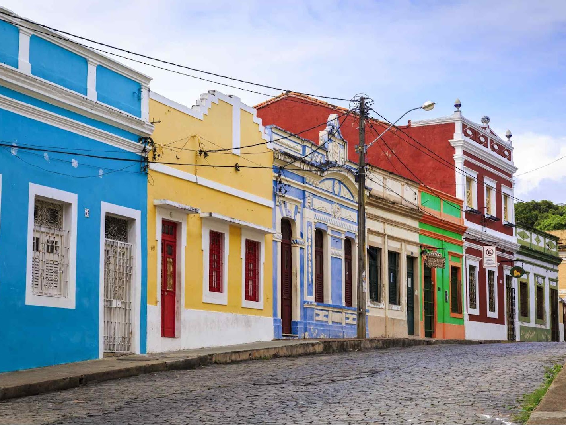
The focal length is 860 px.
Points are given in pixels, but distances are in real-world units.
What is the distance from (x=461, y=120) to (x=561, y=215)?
29907 millimetres

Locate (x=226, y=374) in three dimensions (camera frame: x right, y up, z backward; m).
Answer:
(-0.84, -2.42, -12.97)

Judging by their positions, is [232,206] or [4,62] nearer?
[4,62]

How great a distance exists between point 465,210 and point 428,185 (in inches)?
66.6

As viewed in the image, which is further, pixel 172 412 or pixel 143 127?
pixel 143 127

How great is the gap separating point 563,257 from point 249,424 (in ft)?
129

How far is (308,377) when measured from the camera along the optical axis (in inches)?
475

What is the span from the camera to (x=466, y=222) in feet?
106

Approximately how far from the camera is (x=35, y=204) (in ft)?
46.5

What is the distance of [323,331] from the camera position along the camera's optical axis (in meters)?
22.7

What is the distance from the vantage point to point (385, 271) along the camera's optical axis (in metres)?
26.5

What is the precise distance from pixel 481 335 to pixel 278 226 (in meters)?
14.4

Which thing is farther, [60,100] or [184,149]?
[184,149]

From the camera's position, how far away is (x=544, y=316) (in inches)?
1553

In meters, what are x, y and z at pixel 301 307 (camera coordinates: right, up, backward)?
(0.46, -2.41, -21.92)

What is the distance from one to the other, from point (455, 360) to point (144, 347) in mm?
5709

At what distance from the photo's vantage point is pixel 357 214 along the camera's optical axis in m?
25.7

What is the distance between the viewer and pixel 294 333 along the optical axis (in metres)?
21.7

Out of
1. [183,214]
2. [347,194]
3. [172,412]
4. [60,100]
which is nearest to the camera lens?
[172,412]

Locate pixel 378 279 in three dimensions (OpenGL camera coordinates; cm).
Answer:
(289, -203, -2631)

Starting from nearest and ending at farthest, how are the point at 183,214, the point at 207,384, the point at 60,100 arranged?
1. the point at 207,384
2. the point at 60,100
3. the point at 183,214

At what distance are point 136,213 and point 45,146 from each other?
2600 millimetres

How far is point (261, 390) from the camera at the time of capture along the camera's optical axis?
35.0ft
